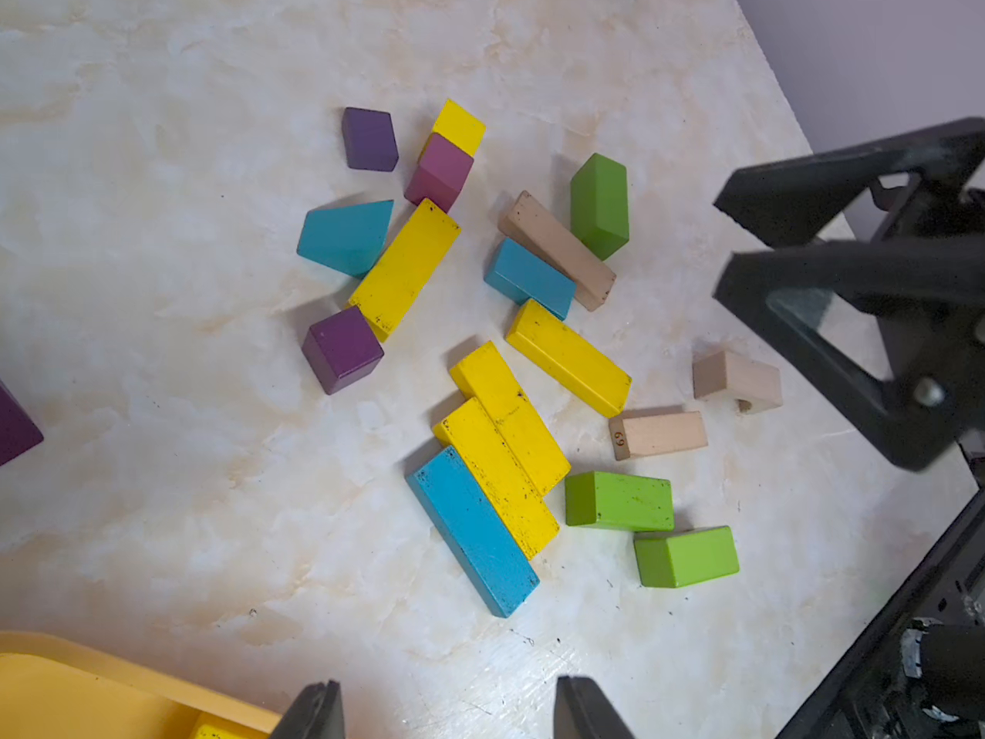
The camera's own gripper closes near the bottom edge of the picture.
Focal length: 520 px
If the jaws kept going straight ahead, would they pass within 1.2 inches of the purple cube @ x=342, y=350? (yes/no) No
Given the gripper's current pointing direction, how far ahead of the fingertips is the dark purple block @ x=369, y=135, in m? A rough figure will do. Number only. 0.30
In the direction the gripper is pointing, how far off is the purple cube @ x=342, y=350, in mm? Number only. 188
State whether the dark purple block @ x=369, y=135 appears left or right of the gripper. left
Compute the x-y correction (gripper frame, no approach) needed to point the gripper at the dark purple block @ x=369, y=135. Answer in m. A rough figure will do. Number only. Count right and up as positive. [-0.05, 0.09]
